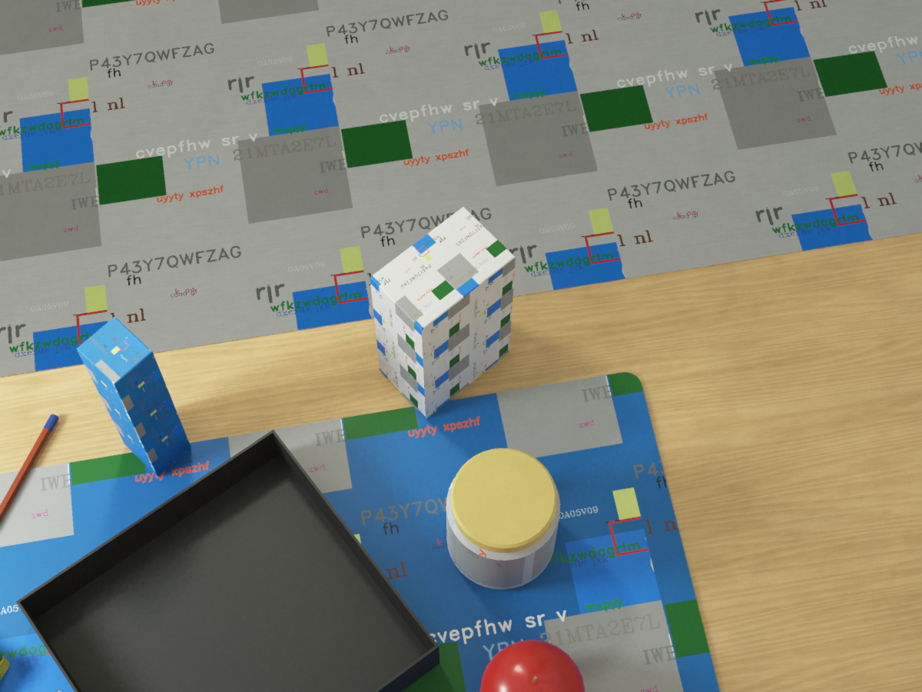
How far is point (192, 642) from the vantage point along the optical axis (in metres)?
1.226

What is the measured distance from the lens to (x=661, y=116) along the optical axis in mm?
2404

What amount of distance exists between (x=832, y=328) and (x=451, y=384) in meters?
0.342

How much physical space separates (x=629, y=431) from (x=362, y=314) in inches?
38.93

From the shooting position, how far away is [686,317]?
1.361 metres

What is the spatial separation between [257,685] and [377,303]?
313 mm

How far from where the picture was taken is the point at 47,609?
123.5cm

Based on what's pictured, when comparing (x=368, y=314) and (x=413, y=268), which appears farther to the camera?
(x=368, y=314)

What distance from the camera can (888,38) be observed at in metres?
2.471

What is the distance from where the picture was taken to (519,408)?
4.329 ft

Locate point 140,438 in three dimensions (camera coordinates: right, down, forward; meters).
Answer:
(-0.252, 0.073, 1.218)

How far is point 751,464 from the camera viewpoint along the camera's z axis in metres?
1.300

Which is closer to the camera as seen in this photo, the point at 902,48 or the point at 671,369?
the point at 671,369

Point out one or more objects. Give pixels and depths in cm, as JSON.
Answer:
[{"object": "jar", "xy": [502, 518], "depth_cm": 117.1}]

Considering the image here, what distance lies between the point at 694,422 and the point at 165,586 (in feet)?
1.511

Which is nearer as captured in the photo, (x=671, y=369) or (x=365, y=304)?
(x=671, y=369)

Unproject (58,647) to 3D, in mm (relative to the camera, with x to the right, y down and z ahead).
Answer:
(-319, 238, 1224)

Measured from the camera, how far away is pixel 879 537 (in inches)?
50.06
